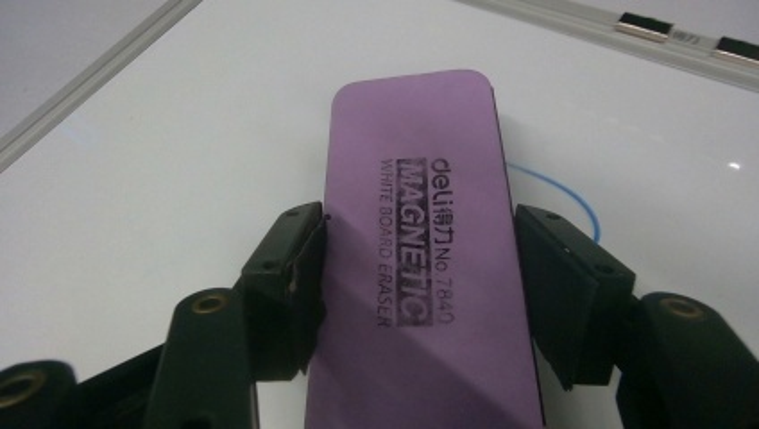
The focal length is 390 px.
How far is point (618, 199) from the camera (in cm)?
12.4
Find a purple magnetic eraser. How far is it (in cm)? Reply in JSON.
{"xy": [423, 363], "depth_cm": 7.7}
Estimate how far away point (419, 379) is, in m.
0.076
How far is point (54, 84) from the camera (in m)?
0.215
